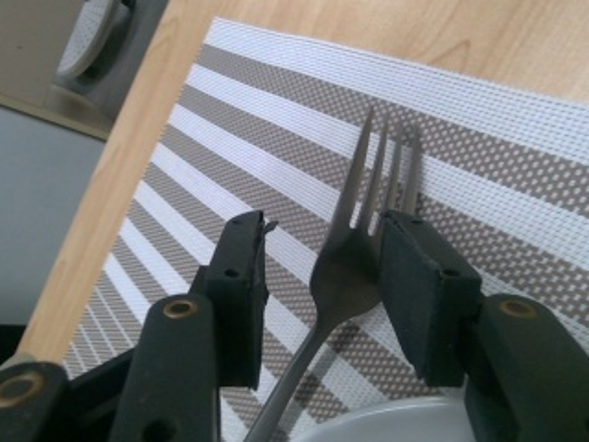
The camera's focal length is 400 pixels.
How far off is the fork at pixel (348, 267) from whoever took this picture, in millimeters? Approximately 109mm
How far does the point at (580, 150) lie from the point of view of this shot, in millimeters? Approximately 99mm
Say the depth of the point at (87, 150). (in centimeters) Approximately 123.3cm
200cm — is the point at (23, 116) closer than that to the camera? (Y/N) Y
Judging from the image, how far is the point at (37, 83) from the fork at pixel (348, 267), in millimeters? Approximately 1286mm
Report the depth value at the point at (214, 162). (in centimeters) Approximately 18.2cm
